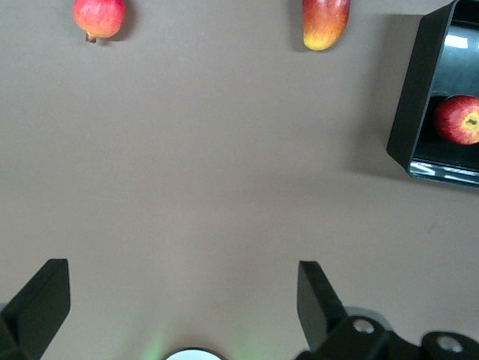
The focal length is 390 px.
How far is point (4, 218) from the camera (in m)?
0.694
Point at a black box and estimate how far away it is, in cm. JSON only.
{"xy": [468, 52], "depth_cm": 59.1}
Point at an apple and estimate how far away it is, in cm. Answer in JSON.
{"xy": [463, 117], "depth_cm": 54.5}
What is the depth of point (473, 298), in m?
0.663
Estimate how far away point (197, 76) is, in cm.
62.5
